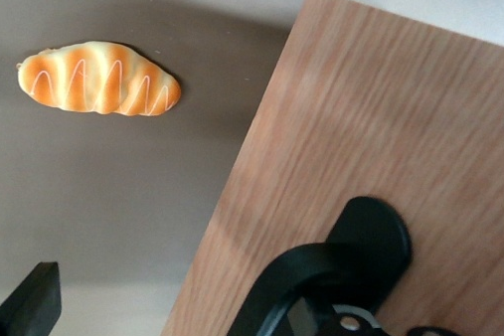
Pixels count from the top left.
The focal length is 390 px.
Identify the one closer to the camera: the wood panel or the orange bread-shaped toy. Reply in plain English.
The nearer to the camera, of the wood panel and the orange bread-shaped toy, is the wood panel.
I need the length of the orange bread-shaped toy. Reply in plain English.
Based on the photo, the length of the orange bread-shaped toy is estimated at 0.135 m.
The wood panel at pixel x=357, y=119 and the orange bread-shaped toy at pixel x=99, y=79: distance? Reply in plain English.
Measured point to point, the wood panel and the orange bread-shaped toy are 0.216 m apart.
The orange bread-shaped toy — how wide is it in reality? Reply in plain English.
The true width of the orange bread-shaped toy is 0.058 m.
